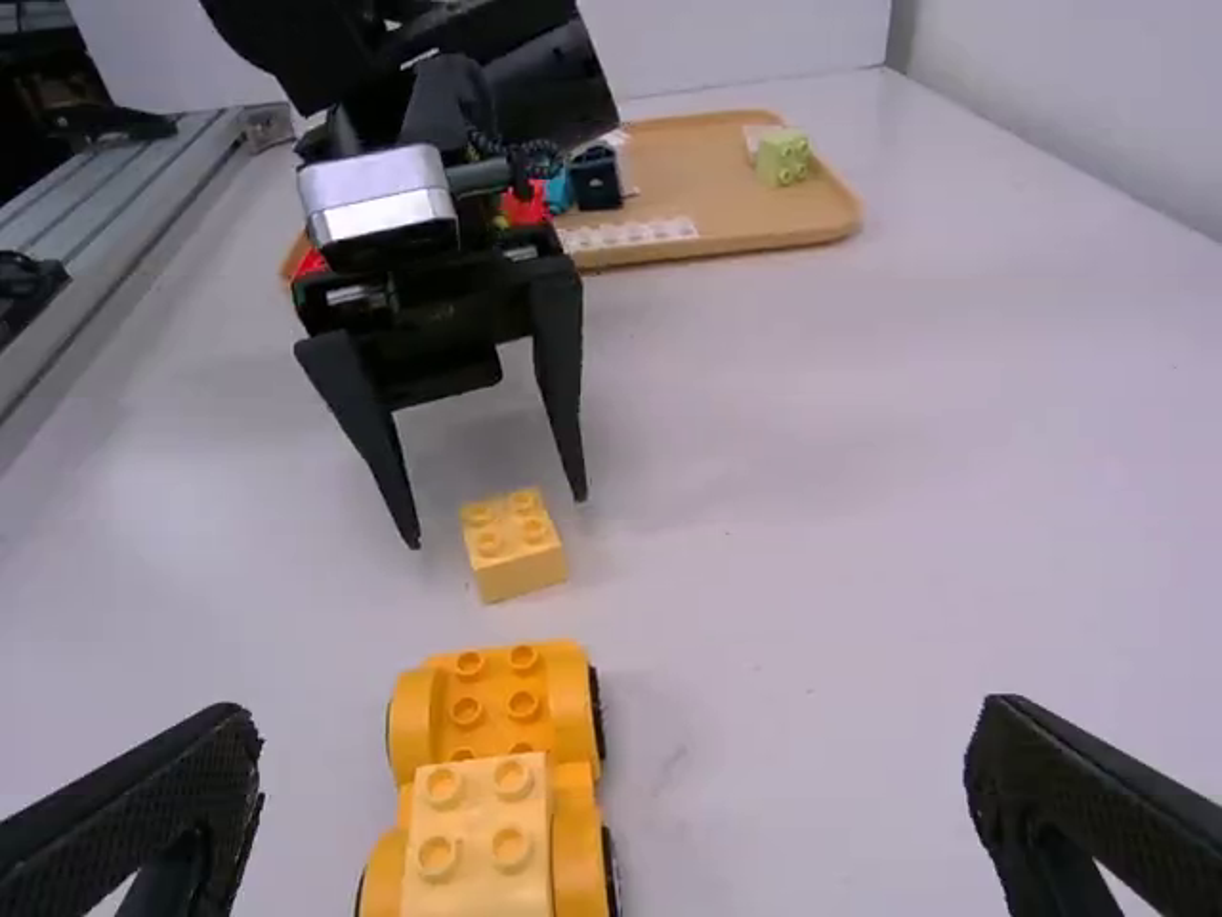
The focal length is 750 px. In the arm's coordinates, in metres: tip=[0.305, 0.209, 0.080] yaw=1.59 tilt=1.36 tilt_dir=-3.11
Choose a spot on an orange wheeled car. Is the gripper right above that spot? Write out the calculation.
Orange wheeled car: pixel (499, 711)
Spot straight below the gripper: below the picture
Offset right in the picture ≈ -0.040 m
Offset up in the picture ≈ 0.070 m
Picture right, in the arm's axes = (cos(yaw), sin(yaw)) = (cos(1.59), sin(1.59)) = (-0.019, 1.000)
Picture up, in the arm's axes = (-sin(yaw), cos(yaw)) = (-1.000, -0.019)
Move = offset right × picture right + offset up × picture up = -0.040 × (-0.019, 1.000) + 0.070 × (-1.000, -0.019) = (-0.069, -0.041) m
Target = tip + move = (0.305, 0.209) + (-0.069, -0.041) = (0.236, 0.168) m
Distance to move = √((-0.069)² + (-0.041)²) = 0.080 m
Lined up (within 0.02 m)? 0.080 ≥ 0.02, so no
